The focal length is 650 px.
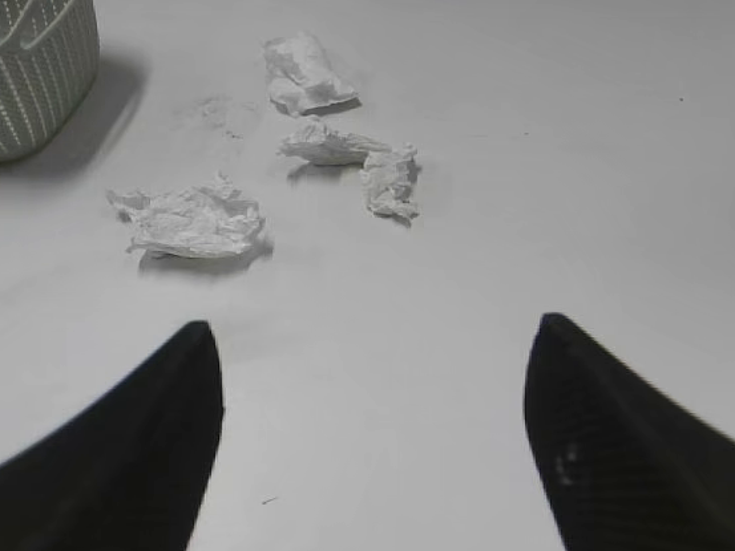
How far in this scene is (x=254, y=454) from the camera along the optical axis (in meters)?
0.312

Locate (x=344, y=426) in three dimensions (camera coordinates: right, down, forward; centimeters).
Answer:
(-1.1, 7.2, 31.9)

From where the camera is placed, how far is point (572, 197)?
404mm

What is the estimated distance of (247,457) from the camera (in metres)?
0.311

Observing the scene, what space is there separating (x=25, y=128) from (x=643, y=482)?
0.421 meters

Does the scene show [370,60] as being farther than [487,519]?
Yes

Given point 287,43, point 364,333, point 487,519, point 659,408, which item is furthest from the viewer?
point 287,43

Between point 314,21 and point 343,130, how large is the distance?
132 mm

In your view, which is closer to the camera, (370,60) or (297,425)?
(297,425)

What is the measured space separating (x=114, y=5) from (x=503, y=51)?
12.44 inches

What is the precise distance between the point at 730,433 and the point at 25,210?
0.405 m

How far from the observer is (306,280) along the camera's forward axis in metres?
0.368

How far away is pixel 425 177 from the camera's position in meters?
0.415

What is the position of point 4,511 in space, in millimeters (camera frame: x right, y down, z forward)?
(-36, 23, 68)

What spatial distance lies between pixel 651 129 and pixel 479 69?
130 millimetres

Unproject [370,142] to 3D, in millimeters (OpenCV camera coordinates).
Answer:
(2, -84, 408)

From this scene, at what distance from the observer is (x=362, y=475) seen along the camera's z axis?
305 millimetres

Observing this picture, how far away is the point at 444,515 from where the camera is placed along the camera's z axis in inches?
11.60

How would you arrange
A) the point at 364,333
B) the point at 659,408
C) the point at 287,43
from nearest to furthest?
the point at 659,408 → the point at 364,333 → the point at 287,43

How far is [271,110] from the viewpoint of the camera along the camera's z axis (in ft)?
1.484

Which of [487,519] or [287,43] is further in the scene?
[287,43]

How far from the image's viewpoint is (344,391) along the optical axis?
329 mm

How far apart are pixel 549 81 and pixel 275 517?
350 millimetres
